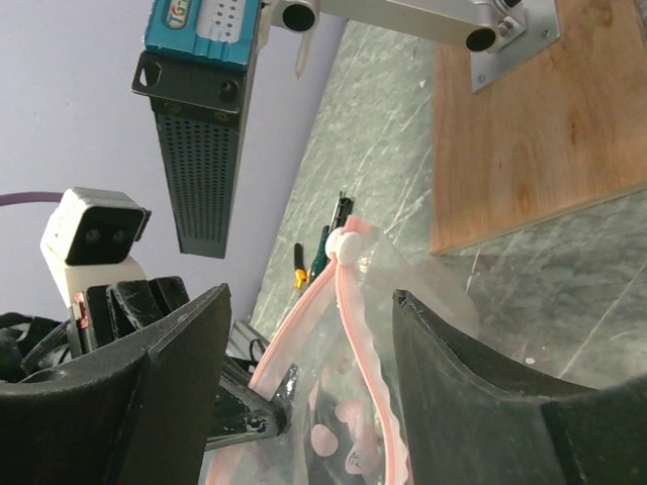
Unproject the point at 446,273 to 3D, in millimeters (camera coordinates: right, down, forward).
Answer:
(126, 32, 448)

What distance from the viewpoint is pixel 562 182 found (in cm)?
35.8

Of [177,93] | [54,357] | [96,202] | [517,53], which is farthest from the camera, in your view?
[517,53]

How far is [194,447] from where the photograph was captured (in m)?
0.11

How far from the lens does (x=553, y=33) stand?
16.02 inches

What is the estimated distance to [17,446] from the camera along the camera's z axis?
0.05 m

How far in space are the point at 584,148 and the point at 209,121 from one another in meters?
0.30

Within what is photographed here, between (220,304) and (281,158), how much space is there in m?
0.82

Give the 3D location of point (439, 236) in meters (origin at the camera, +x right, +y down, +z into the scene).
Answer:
(0.124, -0.006, 0.471)

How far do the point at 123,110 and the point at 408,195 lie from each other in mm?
549

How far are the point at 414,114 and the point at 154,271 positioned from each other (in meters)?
0.56

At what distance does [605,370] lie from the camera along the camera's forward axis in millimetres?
301

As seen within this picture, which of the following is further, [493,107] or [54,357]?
[493,107]

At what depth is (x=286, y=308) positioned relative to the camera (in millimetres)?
750

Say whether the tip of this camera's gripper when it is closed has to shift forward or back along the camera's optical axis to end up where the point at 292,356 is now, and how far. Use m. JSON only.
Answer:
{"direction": "forward", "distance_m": 0.075}

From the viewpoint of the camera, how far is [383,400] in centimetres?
18.8

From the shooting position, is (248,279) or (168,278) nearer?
(168,278)

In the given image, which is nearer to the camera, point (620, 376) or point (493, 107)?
point (620, 376)

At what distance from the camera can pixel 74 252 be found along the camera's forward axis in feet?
0.84

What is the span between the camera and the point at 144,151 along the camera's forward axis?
80.3cm

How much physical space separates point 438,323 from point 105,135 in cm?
81.0

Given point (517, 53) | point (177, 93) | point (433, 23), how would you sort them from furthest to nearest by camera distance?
point (517, 53)
point (433, 23)
point (177, 93)

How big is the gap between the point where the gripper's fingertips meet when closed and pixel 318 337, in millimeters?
70

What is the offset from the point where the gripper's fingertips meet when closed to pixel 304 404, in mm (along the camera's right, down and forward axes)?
(-5, 67, 81)

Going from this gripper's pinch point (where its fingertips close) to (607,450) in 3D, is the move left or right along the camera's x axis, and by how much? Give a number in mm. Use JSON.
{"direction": "right", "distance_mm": 30}

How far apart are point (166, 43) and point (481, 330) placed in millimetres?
345

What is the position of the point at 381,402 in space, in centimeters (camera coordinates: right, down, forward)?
(2.4, 6.6, 17.9)
